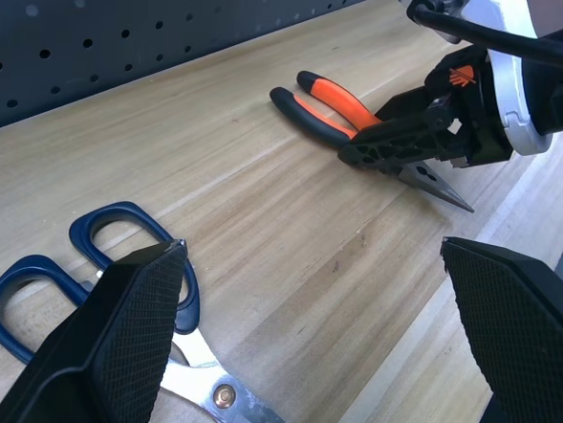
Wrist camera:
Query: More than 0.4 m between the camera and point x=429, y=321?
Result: nope
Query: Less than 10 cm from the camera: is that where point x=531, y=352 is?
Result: yep
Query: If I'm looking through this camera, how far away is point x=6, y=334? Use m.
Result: Around 0.155 m.
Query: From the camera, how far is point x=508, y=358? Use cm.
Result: Somewhere near 7.4 cm.
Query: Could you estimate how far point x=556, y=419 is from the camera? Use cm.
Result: It's roughly 6.1 cm from the lens.
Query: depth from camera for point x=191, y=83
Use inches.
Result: Around 10.8 in.
